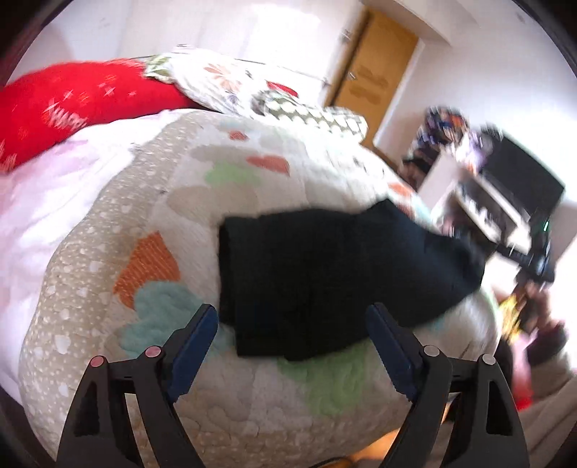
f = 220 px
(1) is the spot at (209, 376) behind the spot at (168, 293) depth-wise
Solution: No
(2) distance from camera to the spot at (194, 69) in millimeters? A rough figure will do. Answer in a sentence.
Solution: The camera is 514 millimetres from the spot at (194, 69).
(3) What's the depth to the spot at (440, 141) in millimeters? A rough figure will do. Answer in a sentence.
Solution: The depth is 1904 millimetres.
